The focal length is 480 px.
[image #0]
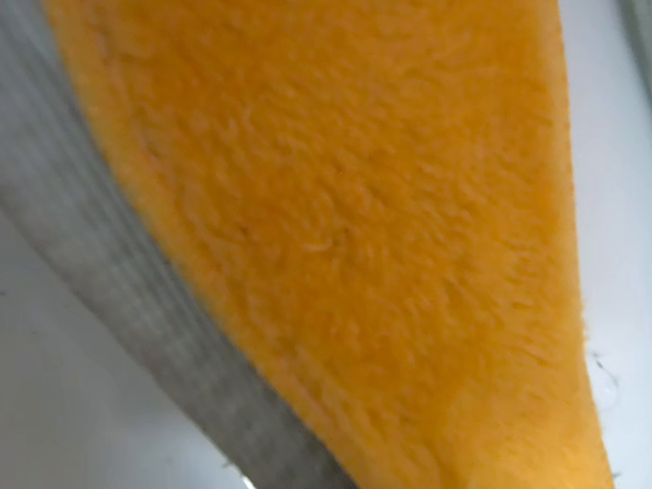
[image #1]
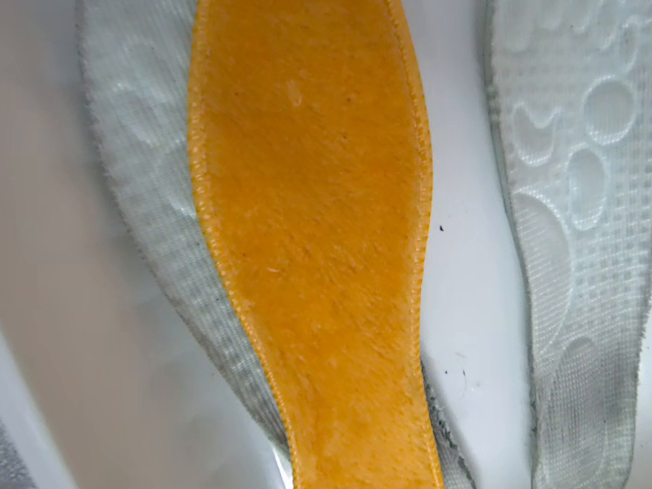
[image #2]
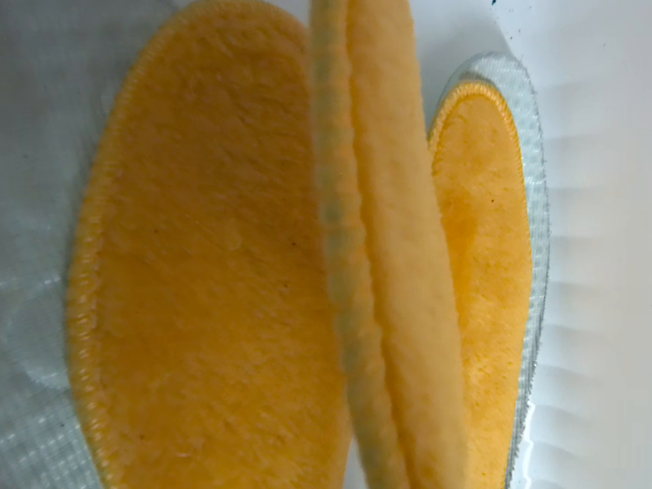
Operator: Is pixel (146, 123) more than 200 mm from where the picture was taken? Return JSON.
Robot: {"answer": false}
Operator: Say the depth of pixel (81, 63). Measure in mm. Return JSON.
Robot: {"answer_mm": 118}
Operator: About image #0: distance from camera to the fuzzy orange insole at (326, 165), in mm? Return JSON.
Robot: {"answer_mm": 77}
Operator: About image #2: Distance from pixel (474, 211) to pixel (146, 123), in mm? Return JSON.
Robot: {"answer_mm": 112}
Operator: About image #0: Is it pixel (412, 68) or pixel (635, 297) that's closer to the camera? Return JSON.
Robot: {"answer": "pixel (412, 68)"}
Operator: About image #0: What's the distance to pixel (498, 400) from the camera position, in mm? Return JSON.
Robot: {"answer_mm": 85}
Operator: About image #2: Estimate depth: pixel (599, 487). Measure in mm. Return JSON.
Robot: {"answer_mm": 218}
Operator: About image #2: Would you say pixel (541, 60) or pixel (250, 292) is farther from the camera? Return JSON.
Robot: {"answer": "pixel (541, 60)"}
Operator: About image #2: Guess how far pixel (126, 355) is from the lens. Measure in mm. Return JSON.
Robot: {"answer_mm": 117}
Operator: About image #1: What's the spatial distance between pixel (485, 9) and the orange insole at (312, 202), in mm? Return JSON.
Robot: {"answer_mm": 95}
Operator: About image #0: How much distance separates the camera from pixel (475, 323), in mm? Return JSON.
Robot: {"answer_mm": 82}
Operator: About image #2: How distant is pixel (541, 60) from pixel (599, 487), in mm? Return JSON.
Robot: {"answer_mm": 203}
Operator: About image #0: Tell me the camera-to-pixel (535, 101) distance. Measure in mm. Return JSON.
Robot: {"answer_mm": 82}
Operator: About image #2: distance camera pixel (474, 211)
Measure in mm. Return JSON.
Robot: {"answer_mm": 176}
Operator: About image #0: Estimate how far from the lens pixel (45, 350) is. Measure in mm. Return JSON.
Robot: {"answer_mm": 85}
